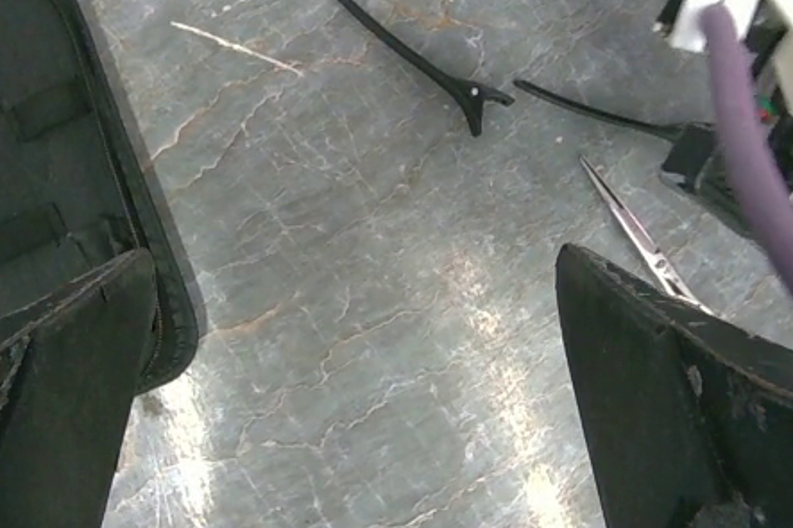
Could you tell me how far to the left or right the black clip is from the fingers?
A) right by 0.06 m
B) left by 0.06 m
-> A) right by 0.06 m
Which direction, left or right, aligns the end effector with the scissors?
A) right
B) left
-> A) right
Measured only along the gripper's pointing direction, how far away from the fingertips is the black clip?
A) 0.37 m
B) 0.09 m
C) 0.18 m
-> C) 0.18 m
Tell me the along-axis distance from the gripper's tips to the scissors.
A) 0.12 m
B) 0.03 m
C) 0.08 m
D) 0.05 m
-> A) 0.12 m
